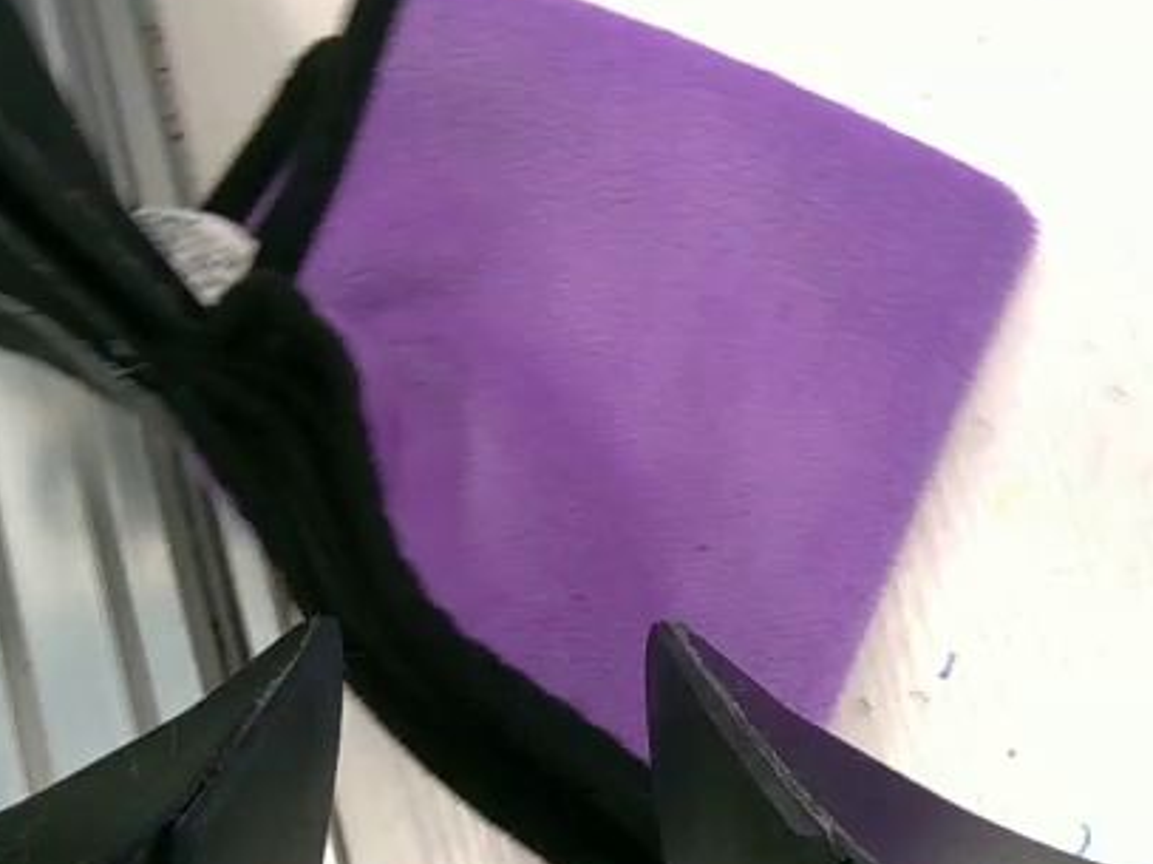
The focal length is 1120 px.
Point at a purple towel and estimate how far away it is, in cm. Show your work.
Position in the image: (664, 313)
Edge pixels: (265, 225), (912, 505)
Size in pixels = √((912 − 265)² + (505 − 225)²) = 705 px
True size ≈ 13.4 cm
Distance from the camera = focal length × true size ÷ size in pixels = 1120 × 13.4 ÷ 705 = 21.3 cm
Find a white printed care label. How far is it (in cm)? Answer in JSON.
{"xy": [205, 245], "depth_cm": 20.0}
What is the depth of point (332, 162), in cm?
21.9
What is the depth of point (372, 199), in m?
0.219
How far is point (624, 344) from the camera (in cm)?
21.3
